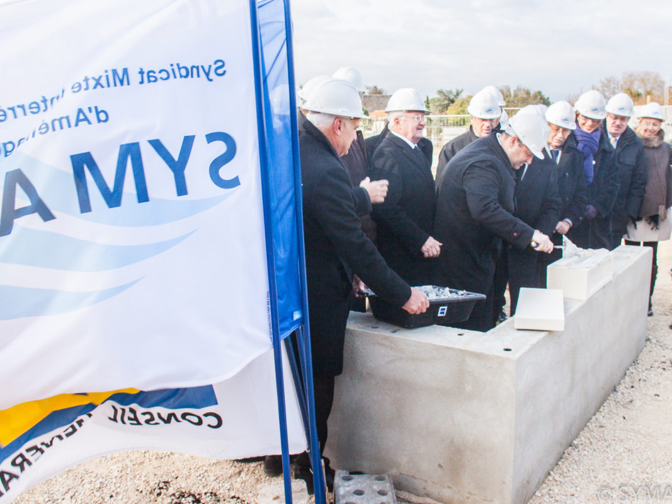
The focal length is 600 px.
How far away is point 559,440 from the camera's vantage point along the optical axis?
3.19 meters

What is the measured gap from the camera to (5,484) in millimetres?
2103

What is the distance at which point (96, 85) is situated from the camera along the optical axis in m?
1.80

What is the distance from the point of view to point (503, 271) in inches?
180

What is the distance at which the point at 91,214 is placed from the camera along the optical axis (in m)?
1.82

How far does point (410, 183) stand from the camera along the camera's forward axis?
419cm

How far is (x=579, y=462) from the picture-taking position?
3.23 meters

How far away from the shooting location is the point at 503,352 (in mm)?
2606

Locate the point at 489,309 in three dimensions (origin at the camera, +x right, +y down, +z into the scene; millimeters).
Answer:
(1087, 405, 4286)

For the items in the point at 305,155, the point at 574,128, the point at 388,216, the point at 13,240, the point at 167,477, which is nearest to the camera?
the point at 13,240

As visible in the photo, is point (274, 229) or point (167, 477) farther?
point (167, 477)

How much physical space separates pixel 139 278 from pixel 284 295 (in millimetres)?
522

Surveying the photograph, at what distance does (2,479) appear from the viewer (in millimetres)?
2095

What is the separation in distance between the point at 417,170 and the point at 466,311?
147 centimetres

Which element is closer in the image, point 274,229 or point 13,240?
point 13,240

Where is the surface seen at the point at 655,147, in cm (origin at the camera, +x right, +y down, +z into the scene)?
(289, -94, 544)

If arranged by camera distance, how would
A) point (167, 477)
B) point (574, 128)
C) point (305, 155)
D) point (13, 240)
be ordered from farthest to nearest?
point (574, 128), point (167, 477), point (305, 155), point (13, 240)

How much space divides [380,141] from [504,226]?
141cm

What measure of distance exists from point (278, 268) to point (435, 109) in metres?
38.4

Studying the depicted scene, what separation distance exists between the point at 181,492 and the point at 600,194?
13.6 feet

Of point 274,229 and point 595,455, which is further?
point 595,455

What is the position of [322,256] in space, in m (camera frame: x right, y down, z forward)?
(-0.06, 0.02, 2.72)

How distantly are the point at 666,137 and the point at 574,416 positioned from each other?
17308 millimetres
